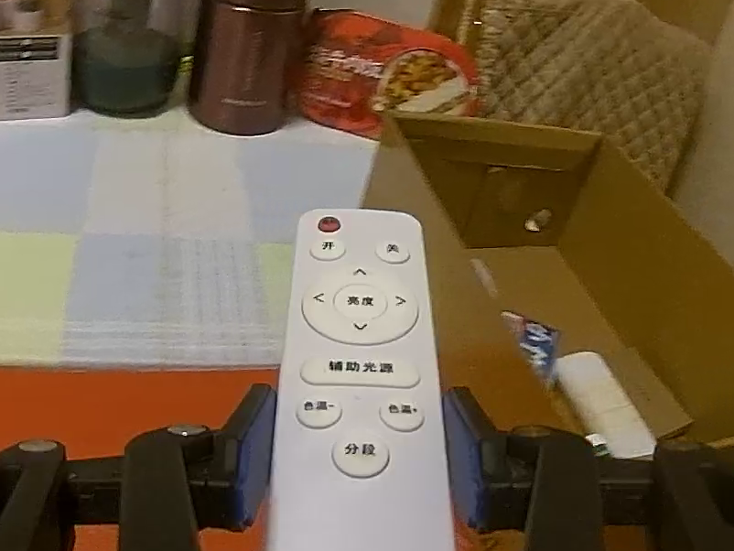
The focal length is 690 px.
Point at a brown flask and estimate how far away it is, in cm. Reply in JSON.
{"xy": [249, 36], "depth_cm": 64.8}
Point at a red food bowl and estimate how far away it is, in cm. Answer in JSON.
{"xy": [391, 77], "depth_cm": 73.0}
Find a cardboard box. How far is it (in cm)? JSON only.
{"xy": [702, 278], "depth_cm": 47.1}
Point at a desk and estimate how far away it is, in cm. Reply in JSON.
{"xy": [16, 223], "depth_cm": 50.8}
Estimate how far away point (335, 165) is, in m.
0.694
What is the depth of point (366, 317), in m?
0.171
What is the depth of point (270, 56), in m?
0.669
